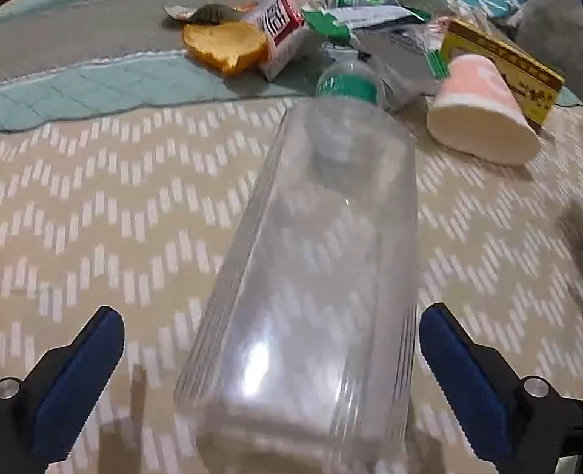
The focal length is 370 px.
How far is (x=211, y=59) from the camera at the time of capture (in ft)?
0.856

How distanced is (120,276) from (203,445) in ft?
0.270

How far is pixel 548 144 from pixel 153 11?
447 millimetres

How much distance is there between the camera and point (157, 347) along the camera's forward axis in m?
0.140

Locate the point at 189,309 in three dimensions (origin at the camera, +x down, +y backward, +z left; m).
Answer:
(0.031, -0.152, 0.043)

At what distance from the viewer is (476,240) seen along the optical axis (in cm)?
19.9

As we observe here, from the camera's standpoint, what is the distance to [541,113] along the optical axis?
0.904ft

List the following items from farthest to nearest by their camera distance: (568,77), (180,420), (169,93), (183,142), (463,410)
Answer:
(568,77) → (169,93) → (183,142) → (180,420) → (463,410)

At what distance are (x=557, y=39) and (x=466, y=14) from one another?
423 mm

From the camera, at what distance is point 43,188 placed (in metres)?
0.175

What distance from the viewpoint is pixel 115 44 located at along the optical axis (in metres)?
0.290

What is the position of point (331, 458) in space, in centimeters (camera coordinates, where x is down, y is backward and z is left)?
(8.6, -12.5, -1.6)

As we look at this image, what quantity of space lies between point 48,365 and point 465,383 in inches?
3.87

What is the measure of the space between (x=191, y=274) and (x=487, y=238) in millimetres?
167

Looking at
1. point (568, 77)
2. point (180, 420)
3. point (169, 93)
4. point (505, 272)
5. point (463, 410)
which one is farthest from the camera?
point (568, 77)

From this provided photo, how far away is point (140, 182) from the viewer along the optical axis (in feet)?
0.619

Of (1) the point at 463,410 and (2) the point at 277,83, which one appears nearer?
(1) the point at 463,410

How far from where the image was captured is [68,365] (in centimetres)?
7.1

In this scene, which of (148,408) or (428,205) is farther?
(428,205)

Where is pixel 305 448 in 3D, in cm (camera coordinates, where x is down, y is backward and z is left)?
(8.1, -12.6, -0.6)

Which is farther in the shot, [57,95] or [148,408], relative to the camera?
[57,95]

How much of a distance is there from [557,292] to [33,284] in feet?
0.942

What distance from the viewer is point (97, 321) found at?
0.300 ft
